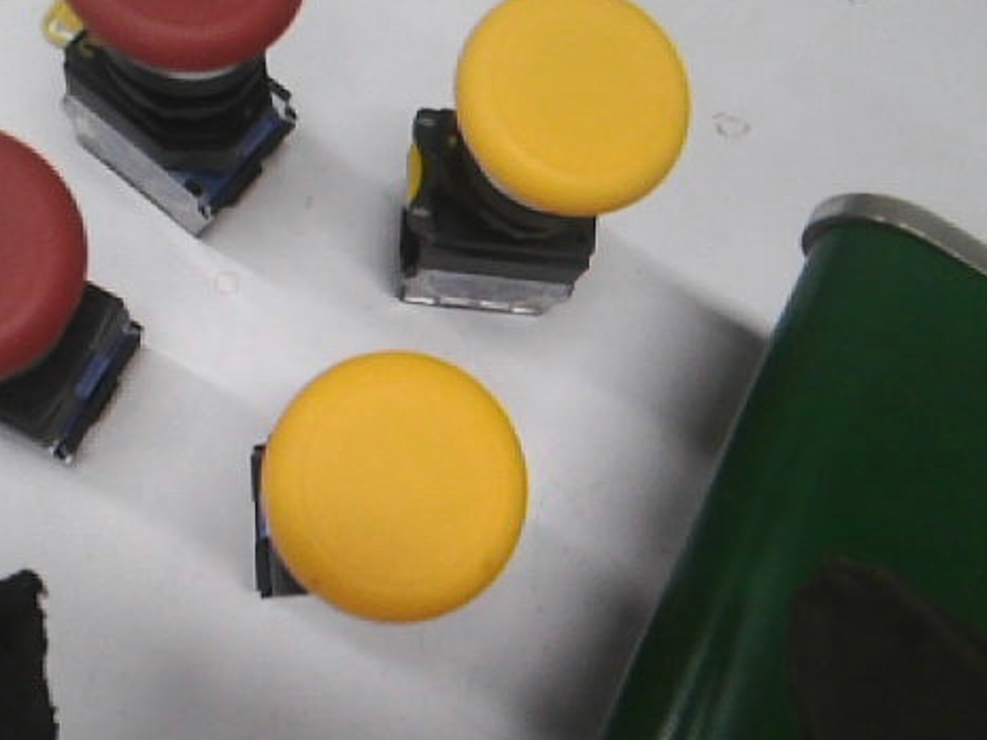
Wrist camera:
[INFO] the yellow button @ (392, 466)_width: 3.8 cm
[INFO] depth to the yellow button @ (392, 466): 14.7 cm
